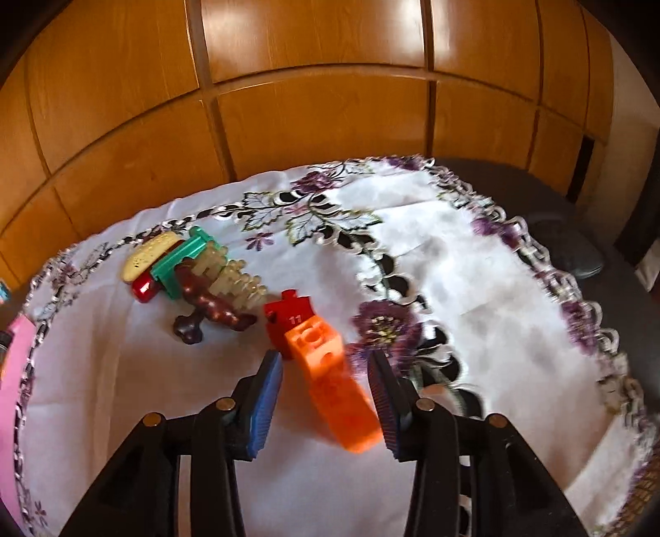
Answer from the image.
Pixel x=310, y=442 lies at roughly 4.5 inches from the camera.
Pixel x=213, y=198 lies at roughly 12.5 inches from the camera.
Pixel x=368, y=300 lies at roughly 6.9 inches from the camera.
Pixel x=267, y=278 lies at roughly 8.0 inches from the camera.
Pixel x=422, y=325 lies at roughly 6.1 inches from the camera.
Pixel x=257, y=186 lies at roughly 12.6 inches from the camera.
